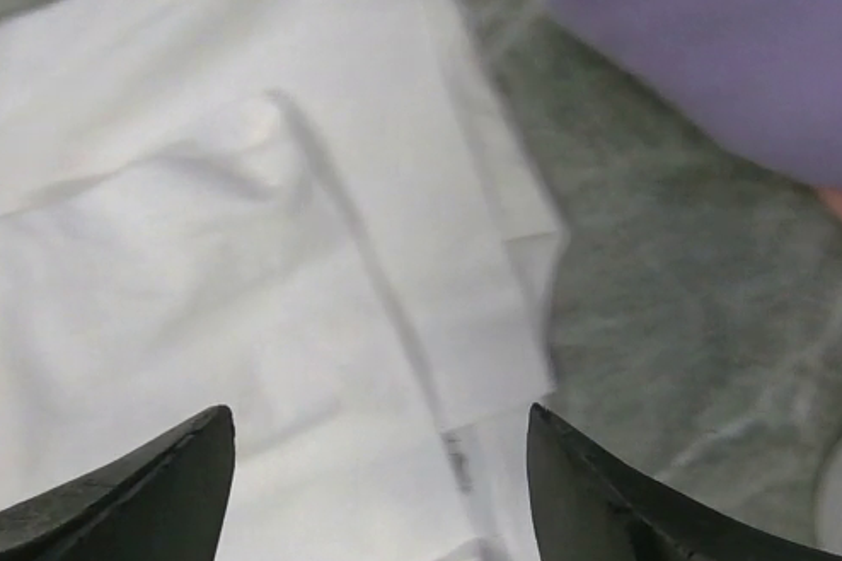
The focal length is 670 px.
From the end effector fingertips to the cloth located at x=229, y=178 it is 5.8 inches.
